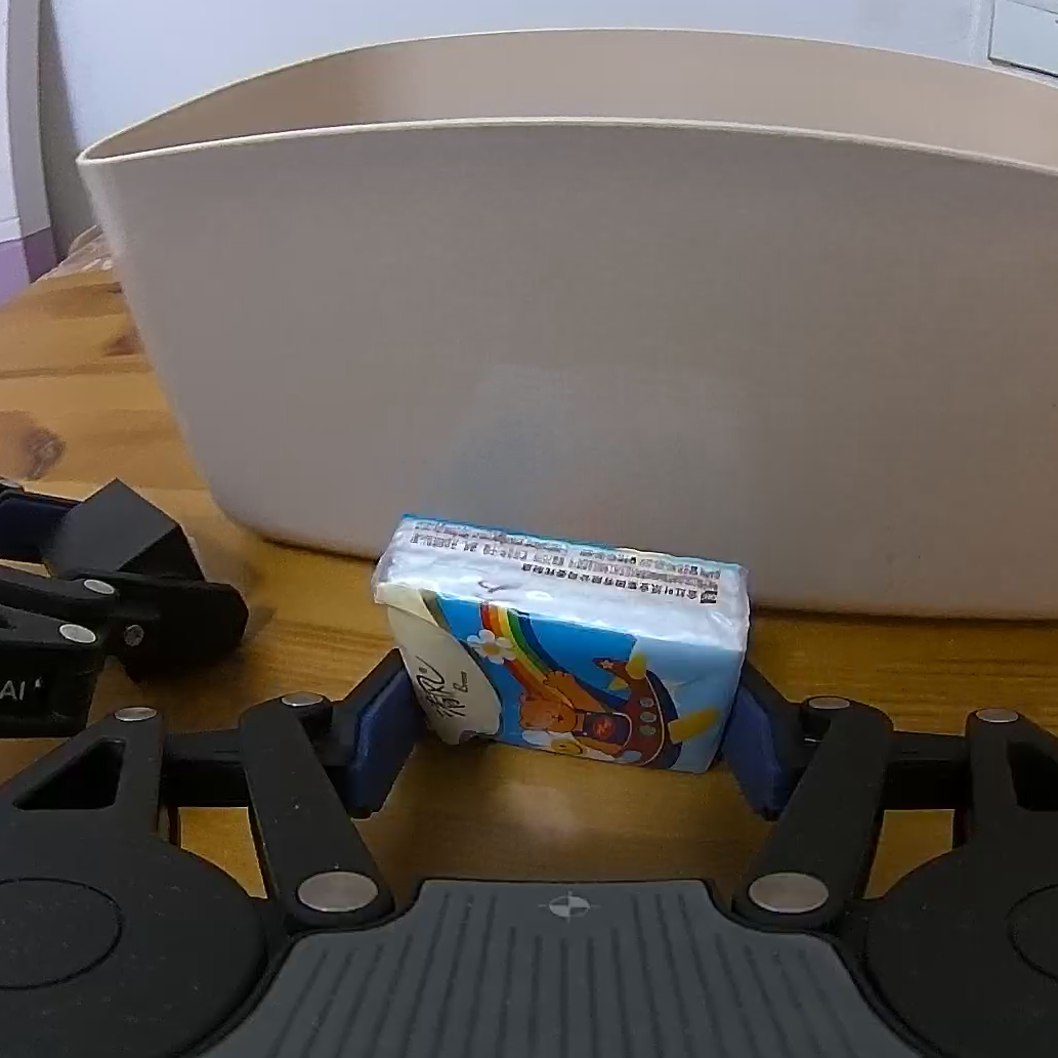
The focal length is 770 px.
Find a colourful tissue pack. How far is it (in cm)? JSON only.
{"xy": [600, 652], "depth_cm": 11.5}
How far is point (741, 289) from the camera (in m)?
0.137
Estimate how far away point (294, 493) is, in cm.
19.6
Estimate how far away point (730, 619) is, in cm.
11.3
